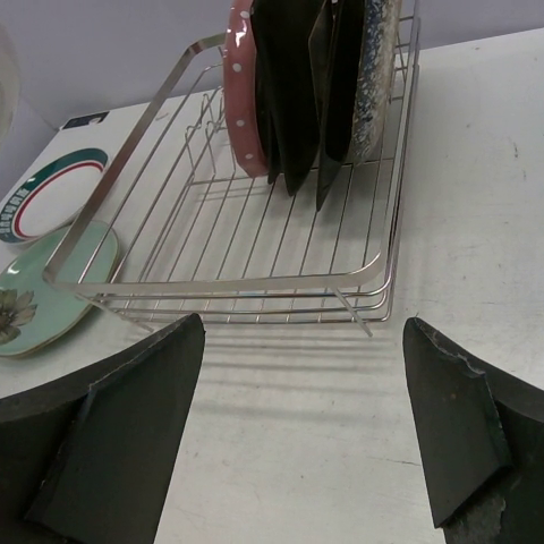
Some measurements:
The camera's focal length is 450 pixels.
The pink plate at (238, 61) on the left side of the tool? Yes
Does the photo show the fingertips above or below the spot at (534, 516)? The fingertips appear above the spot at (534, 516) in the photo.
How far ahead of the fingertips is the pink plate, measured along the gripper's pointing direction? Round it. Approx. 31 centimeters.
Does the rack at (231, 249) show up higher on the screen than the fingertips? Yes.
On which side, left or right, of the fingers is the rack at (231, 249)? Looks like left.
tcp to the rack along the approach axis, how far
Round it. About 26 centimeters, forward only.
